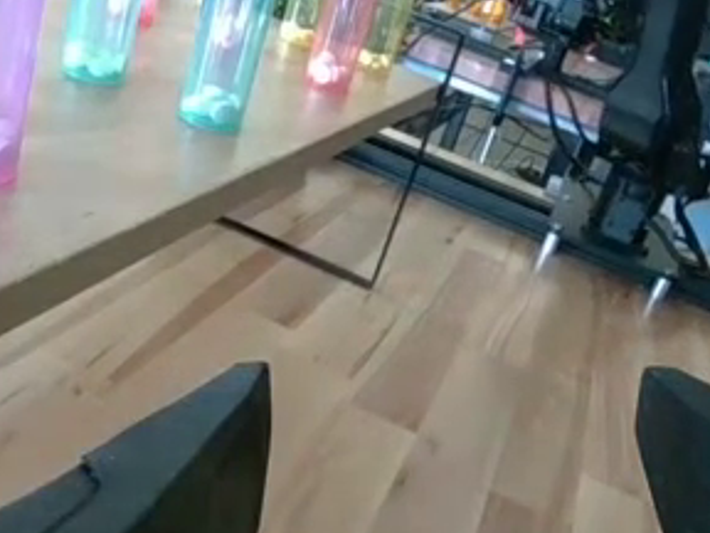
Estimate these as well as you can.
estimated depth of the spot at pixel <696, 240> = 28.1 in
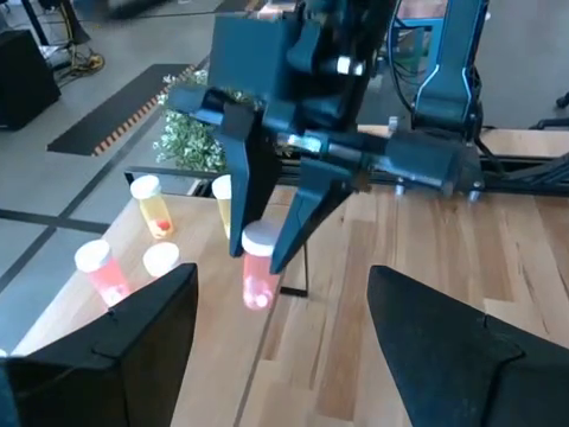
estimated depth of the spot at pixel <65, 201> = 80.7 in
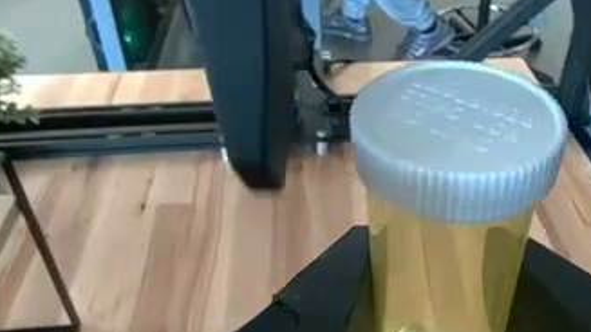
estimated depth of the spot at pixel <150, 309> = 20.4 in
